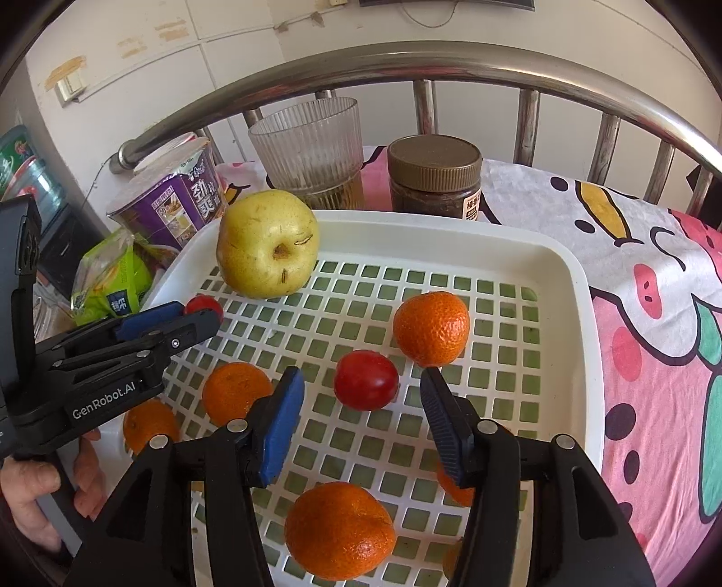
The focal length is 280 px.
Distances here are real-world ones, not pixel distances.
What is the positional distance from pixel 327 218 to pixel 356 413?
0.132 metres

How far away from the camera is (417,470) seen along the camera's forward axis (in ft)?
0.370

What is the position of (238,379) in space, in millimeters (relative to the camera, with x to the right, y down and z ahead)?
(-59, 38, 124)

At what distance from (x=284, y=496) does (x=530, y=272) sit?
0.643 ft

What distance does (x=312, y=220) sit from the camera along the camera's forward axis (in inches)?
6.49

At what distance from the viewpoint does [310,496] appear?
8.5 cm

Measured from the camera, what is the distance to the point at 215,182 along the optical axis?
23.5cm

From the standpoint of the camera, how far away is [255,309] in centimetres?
18.9

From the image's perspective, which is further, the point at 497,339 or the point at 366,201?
the point at 366,201

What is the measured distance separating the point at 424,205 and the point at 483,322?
8.8 cm

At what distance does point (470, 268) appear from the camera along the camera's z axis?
0.174 metres

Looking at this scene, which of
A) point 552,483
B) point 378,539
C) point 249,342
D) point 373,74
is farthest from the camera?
point 373,74

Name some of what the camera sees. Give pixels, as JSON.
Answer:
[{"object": "cherry tomato", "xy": [205, 306]}, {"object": "steel rail", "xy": [406, 63]}, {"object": "cartoon-print cloth", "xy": [654, 280]}]

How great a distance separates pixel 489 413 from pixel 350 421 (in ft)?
0.235

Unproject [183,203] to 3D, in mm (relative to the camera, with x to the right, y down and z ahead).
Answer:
(-157, -88, 203)

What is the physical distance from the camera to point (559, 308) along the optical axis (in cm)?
13.4

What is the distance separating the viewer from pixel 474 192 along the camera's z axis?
17.5 centimetres

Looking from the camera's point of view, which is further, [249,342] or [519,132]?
[519,132]
